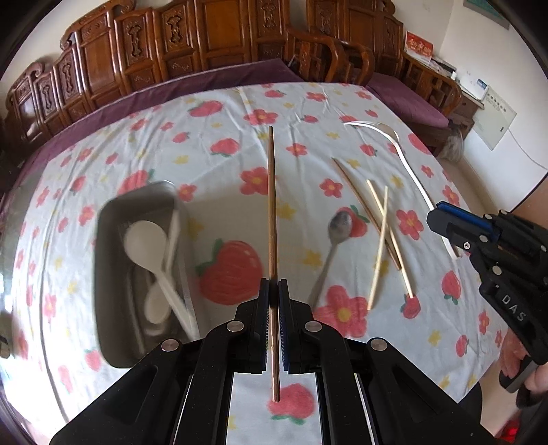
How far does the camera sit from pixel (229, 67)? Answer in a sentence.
Looking through the camera, pixel (229, 67) is about 79.8 centimeters away.

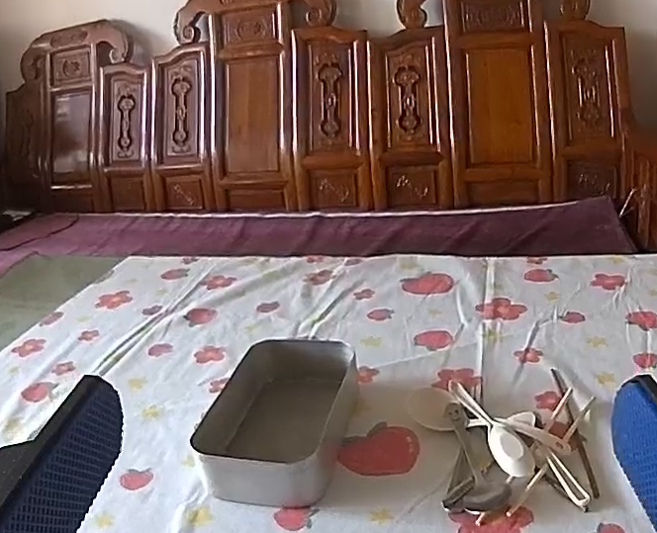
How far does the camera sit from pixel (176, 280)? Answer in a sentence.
Looking through the camera, pixel (176, 280) is about 104.0 centimeters away.

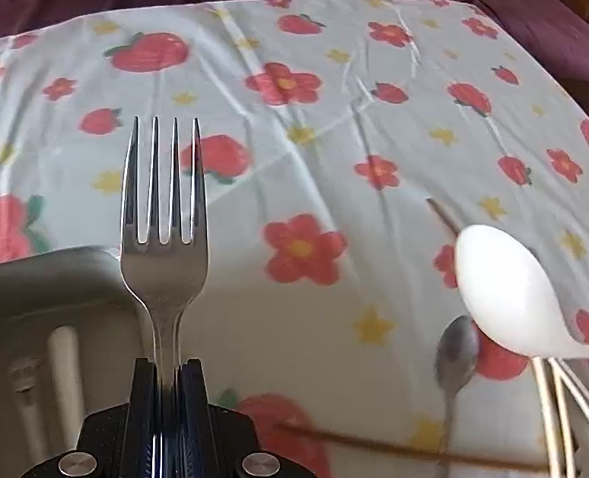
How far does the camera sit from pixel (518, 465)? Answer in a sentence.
Looking through the camera, pixel (518, 465) is about 23.7 centimeters away.

